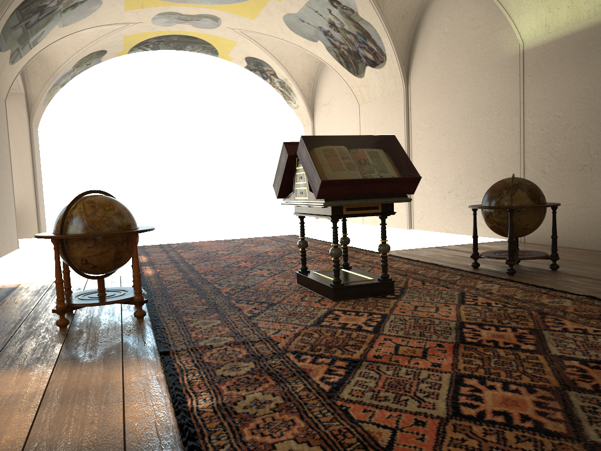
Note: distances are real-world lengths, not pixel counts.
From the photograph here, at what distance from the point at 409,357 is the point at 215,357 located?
5.04ft

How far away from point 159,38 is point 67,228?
1693 centimetres

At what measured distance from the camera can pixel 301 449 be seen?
2.65m

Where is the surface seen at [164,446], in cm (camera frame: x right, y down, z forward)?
(-73, 113, 279)

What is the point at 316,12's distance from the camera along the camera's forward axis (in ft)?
51.7

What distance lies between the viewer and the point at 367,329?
4.83 metres

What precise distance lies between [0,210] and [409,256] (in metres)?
10.2

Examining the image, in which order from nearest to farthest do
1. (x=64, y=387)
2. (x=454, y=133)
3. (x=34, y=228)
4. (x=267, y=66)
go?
(x=64, y=387), (x=454, y=133), (x=34, y=228), (x=267, y=66)

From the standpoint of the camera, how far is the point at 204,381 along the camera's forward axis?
3673 mm

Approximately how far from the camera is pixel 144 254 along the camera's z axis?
38.9 feet

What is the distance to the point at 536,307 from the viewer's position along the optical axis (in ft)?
17.6

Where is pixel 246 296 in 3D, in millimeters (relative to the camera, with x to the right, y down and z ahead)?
(-678, 769, 6569)

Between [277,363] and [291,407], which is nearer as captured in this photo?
[291,407]

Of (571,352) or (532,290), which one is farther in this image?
(532,290)

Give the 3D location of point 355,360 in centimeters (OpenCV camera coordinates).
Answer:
(42, 95, 397)

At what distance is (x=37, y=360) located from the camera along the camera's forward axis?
441cm

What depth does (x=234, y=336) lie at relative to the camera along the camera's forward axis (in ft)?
15.7

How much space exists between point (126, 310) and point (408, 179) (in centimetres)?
366

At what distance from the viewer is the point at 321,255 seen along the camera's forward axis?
10.4 metres

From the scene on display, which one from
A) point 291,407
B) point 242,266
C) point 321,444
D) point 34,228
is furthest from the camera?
point 34,228

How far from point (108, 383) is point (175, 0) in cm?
1553

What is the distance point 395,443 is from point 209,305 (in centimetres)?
382

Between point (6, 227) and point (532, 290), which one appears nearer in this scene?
point (532, 290)
